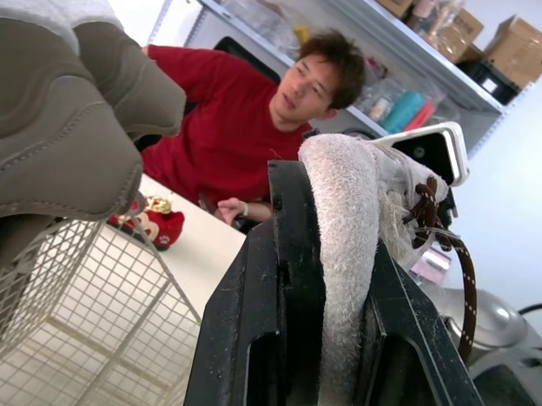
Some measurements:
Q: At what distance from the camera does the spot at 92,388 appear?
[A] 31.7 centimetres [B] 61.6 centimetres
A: A
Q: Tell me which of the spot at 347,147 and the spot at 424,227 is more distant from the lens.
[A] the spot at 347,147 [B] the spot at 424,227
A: B
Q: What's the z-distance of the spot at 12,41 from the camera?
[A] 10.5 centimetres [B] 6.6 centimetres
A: A
